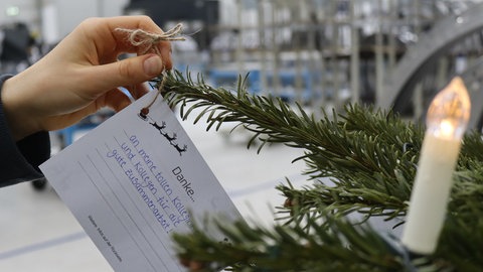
the white candle located at (436, 168) how wide
Answer in inches. -> around 0.8 inches
how long is the candle flame located at (450, 111)
Answer in inches. -> around 1.5 inches
how long the white candle located at (436, 168) in real life
Answer in inches. -> around 4.0 inches
i need the depth for the candle flame located at (450, 111)
Answer in inches. -> around 20.8 inches
depth from camera for the twine string located at (152, 46)
Answer in inches. -> around 33.9 inches
